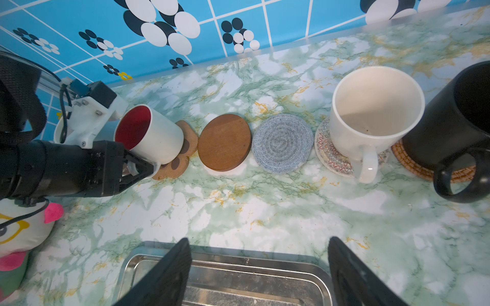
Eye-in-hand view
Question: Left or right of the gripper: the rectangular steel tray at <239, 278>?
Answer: Left

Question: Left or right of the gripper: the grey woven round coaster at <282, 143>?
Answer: Right

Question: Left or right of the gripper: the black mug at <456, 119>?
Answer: Right

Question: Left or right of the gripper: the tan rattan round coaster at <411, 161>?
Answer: Right

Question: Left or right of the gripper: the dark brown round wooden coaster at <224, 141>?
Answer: Left

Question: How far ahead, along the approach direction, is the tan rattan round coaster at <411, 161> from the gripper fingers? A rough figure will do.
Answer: 6 in

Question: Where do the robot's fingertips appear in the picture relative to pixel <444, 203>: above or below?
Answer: Below

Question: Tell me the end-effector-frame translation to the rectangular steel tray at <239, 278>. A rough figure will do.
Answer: Left 1 in / down 7 in / forward 3 in

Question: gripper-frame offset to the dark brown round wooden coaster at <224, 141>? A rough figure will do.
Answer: Left 2 in / down 2 in / forward 9 in

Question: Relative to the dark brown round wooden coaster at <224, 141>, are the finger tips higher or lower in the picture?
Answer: Lower

